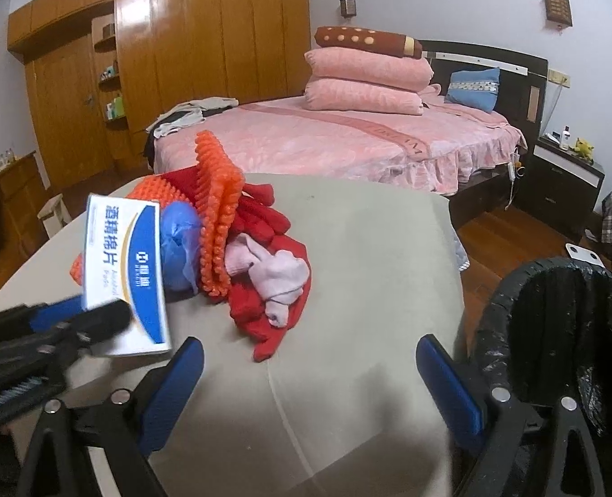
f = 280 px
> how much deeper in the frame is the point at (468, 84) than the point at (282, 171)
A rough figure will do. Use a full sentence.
The front-to-back separation from the point at (282, 171) back to the point at (468, 84) is 79 cm.
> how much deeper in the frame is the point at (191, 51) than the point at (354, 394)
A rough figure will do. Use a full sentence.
The front-to-back separation from the point at (354, 394) back to the point at (191, 51) is 209 cm.
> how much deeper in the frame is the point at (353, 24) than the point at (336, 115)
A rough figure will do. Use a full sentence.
The front-to-back separation from the point at (336, 115) back to the point at (353, 24) is 110 cm.
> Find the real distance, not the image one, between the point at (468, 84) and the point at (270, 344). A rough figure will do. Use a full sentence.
Going straight from the point at (468, 84) to the point at (270, 344) covers 204 cm.
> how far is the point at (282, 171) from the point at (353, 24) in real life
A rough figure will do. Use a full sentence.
Between the point at (353, 24) and the point at (282, 171), the distance is 284 cm.
